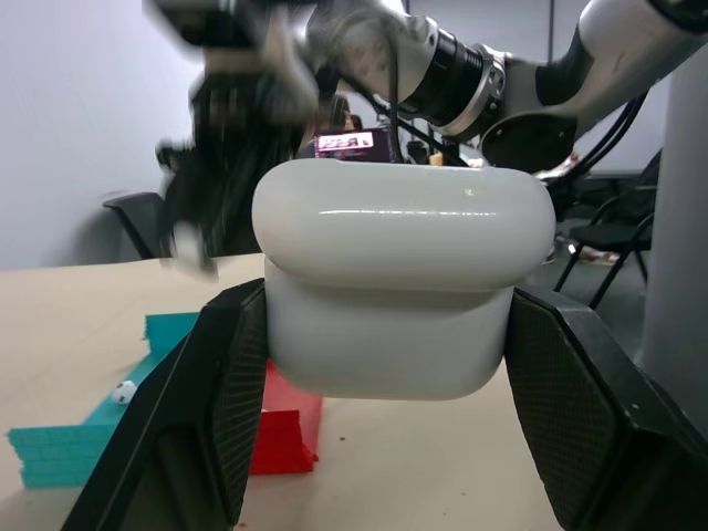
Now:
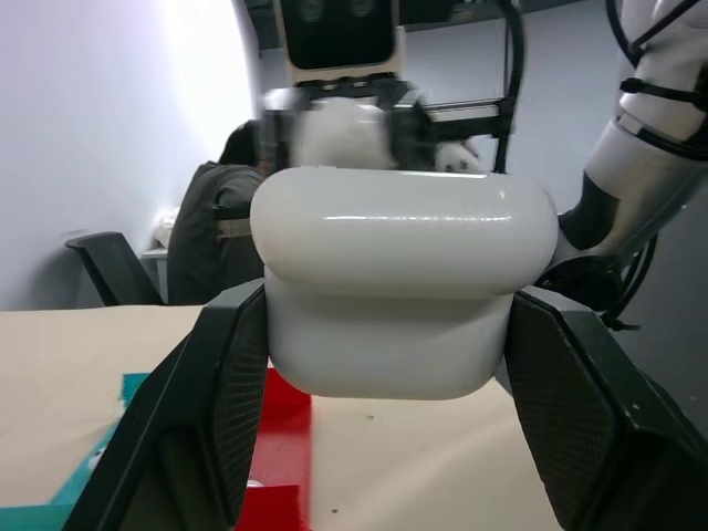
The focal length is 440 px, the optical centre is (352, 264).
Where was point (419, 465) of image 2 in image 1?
hidden
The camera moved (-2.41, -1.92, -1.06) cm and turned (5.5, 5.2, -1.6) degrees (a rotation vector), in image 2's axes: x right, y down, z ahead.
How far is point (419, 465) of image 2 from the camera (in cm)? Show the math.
Same point in image 1: hidden, so can't triangulate
Depth by eye ~ 31.5 cm
